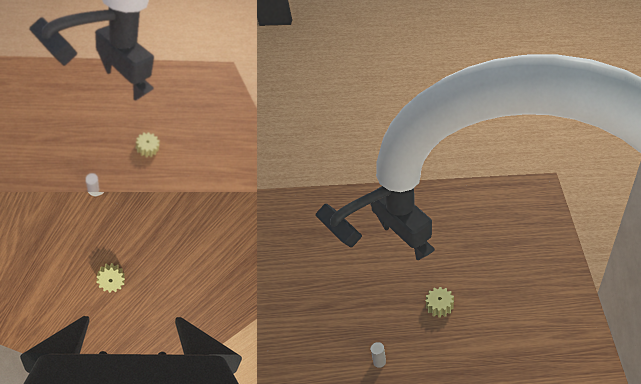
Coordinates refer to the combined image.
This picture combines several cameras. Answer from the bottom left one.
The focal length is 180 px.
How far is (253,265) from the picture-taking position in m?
0.348

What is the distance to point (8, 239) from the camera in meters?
0.305

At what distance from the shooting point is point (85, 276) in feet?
1.133

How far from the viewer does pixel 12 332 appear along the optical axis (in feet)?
1.340

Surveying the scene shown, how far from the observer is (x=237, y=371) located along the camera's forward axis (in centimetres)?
172.3

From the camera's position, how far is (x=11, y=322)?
394 mm

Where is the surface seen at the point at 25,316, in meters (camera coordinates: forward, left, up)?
(0.387, 0.219, -0.059)

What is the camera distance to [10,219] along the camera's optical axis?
0.947 feet

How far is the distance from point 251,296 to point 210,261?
14.4 centimetres

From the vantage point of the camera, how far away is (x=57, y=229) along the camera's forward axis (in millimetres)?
299

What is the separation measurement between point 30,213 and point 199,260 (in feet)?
1.017

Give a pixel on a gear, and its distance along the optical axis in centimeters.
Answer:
(110, 274), 32.1 centimeters

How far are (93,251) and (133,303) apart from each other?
0.140m

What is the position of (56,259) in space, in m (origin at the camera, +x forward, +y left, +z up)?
(0.326, 0.132, 0.054)
